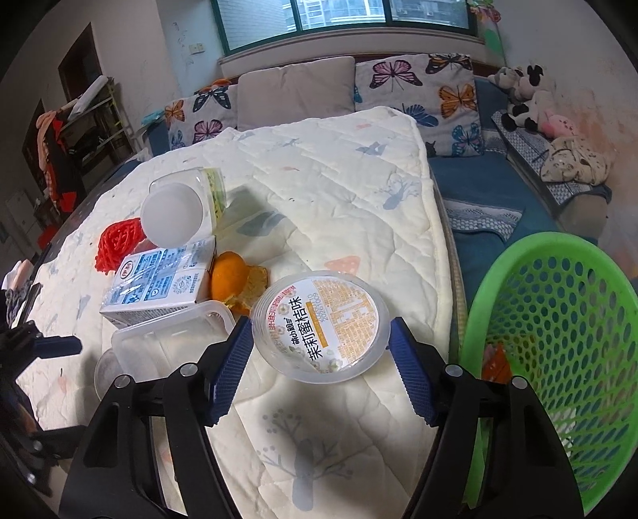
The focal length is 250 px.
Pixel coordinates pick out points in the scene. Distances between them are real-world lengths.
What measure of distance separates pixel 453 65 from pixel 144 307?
47.40 inches

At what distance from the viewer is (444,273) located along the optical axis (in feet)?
0.536

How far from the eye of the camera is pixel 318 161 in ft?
1.010

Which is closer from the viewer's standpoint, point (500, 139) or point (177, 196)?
point (177, 196)

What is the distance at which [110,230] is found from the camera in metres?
0.194

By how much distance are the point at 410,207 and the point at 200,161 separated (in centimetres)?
39.7

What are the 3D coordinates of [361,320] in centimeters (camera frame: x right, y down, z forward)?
(2.0, 3.2, 11.8)

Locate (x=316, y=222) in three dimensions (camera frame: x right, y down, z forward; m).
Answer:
(-0.004, -0.031, 0.219)

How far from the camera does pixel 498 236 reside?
532 mm

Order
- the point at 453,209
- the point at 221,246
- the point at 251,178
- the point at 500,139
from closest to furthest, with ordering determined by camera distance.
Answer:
the point at 221,246 < the point at 251,178 < the point at 453,209 < the point at 500,139

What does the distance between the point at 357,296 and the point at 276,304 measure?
41mm

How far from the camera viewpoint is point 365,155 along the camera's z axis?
0.982 ft

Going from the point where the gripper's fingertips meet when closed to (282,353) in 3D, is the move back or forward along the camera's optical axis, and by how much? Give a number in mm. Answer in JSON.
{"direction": "back", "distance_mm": 19}

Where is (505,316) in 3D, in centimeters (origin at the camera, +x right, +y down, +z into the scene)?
(21.8, 7.0, 22.3)

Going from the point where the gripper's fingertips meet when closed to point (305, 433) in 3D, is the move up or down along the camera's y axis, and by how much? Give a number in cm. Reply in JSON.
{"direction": "down", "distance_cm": 5.7}

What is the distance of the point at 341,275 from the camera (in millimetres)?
135

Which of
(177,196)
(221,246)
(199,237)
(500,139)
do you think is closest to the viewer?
(177,196)

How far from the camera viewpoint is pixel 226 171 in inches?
13.57

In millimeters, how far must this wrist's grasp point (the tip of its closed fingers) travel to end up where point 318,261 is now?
68

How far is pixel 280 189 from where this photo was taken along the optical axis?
0.271 meters

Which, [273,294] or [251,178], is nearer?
[273,294]

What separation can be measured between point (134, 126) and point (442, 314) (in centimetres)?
223.8

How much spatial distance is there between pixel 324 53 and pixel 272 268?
1.837 meters

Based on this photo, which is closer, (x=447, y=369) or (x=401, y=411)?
(x=447, y=369)

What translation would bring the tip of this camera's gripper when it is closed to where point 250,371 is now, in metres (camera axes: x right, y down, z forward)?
(-0.045, 0.034, 0.008)

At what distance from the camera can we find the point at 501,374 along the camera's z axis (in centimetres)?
24.5

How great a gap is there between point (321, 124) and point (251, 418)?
464 mm
